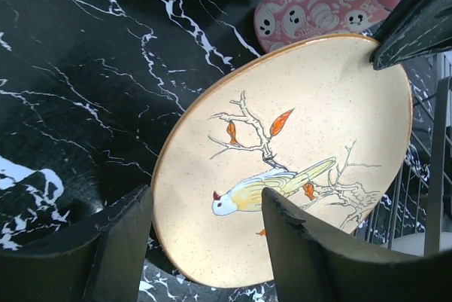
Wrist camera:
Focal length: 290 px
Is the gap between the fingertips and the pink cup smaller than 28 cm? yes
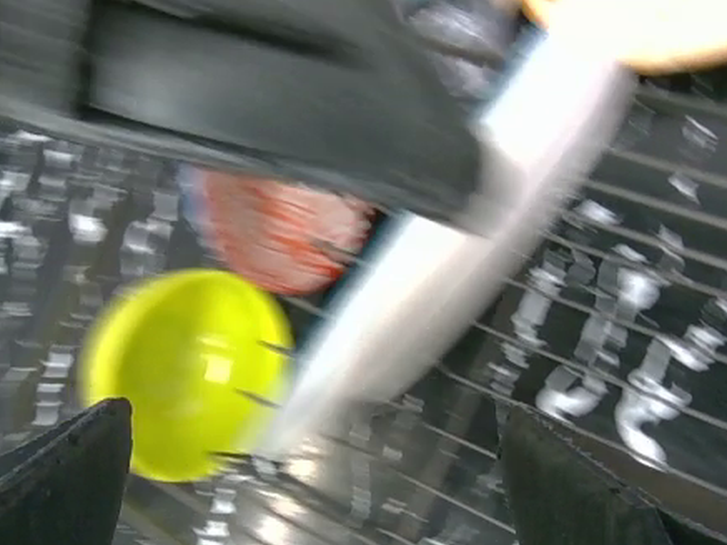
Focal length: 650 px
Is the gap between the fingertips and the yellow-green bowl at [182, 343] smaller than 45 cm? yes
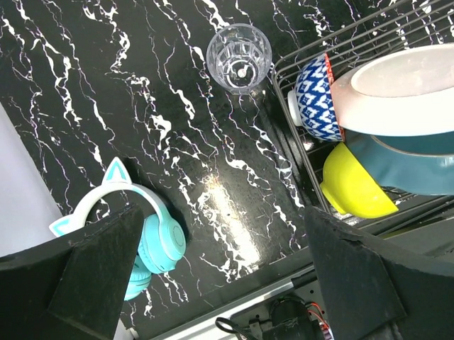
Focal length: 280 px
Is the gap between the fingertips and the small patterned bowl at [311, 108] smaller than 40 cm? yes
